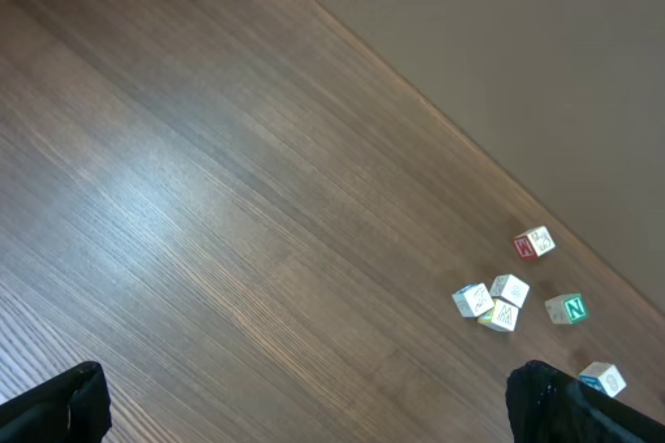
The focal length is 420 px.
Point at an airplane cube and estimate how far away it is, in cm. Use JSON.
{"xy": [473, 298], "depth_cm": 49.1}
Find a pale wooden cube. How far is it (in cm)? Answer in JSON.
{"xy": [599, 376], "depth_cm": 50.5}
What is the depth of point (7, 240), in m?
0.429
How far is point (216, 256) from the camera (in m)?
0.469
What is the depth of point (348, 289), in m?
0.491
